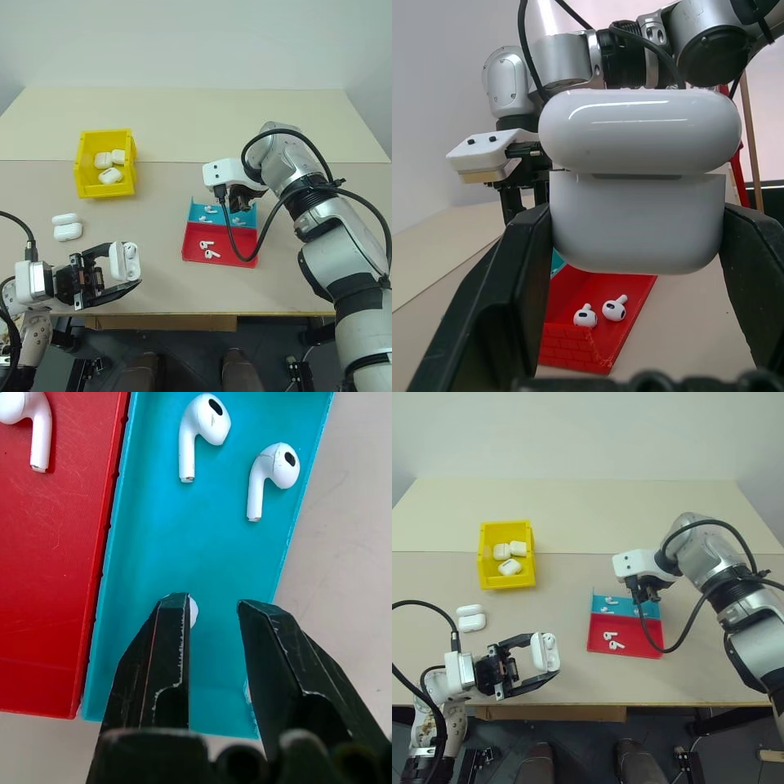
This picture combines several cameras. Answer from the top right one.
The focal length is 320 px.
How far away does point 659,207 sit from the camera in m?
0.085

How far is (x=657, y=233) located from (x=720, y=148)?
0.027 m

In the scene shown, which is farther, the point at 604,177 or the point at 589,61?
the point at 589,61

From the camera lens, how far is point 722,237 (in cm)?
8.8

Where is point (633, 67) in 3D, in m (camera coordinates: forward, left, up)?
(0.290, -0.042, 0.117)

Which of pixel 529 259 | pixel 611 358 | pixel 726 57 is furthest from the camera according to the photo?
pixel 726 57

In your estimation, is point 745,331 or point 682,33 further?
point 682,33

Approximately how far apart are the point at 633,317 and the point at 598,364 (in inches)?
1.97

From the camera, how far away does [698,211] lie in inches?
3.27

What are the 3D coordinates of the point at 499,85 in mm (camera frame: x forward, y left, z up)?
(286, 78, 98)

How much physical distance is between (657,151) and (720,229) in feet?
0.100

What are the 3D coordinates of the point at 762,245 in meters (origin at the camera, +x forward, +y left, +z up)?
(0.067, -0.038, -0.011)

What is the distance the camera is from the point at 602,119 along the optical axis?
7.4 centimetres

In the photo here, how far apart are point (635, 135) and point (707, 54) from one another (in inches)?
9.40

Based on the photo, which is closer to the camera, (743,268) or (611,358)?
(743,268)

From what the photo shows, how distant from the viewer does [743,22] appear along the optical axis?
25.3 cm

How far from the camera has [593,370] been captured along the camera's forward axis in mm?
196

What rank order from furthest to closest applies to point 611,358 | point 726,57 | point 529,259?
point 726,57
point 611,358
point 529,259

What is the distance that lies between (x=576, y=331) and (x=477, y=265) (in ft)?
0.482

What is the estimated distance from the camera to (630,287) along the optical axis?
275mm

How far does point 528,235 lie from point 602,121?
0.104 ft

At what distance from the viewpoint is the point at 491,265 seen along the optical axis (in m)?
0.067

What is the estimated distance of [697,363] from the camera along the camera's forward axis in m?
0.174
